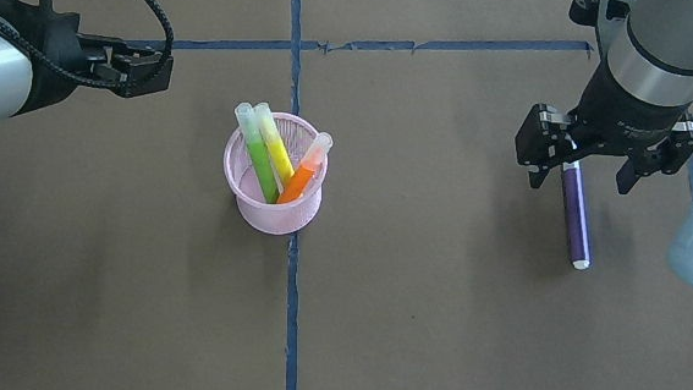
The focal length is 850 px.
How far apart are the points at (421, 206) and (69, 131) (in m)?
0.360
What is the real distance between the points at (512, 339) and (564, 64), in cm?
29.3
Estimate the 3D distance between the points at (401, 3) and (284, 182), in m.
0.268
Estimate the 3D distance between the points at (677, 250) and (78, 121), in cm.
57.2
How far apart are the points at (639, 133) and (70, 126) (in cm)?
53.7
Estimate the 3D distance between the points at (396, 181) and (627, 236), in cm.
22.9
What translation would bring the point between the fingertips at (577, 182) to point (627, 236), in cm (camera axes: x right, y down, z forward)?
5.3, 5.3, 1.5
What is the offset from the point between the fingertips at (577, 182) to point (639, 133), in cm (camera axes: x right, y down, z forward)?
0.8, -4.4, -13.5
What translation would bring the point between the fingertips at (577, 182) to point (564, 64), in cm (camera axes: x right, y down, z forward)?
1.1, -12.1, 8.1
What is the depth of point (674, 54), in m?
0.595
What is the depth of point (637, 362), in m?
0.788
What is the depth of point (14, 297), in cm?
79.8
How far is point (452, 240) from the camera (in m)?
0.824
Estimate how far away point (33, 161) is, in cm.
85.3
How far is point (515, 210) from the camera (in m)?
0.835
